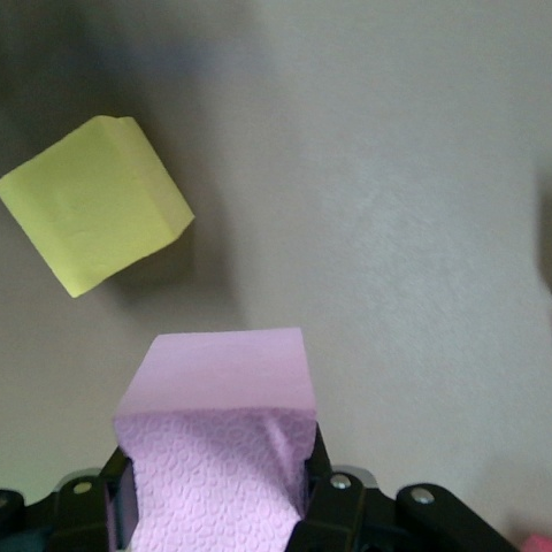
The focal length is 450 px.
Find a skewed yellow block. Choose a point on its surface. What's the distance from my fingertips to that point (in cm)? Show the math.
Where the fingertips would meet: at (225, 439), depth: about 16.4 cm
Skewed yellow block: at (97, 201), depth: about 19.3 cm
Forward = object depth - fingertip depth = 19.3 - 16.4 = 2.9 cm
Right of the fingertips: about -5.8 cm
Down from the fingertips: about -9.3 cm
Straight-line distance = sqrt(forward^2 + right^2 + down^2) = sqrt(2.9^2 + (-5.8)^2 + (-9.3)^2) = 11.3 cm
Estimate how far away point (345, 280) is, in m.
0.27
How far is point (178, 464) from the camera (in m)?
0.13
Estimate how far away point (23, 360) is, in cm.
28.7
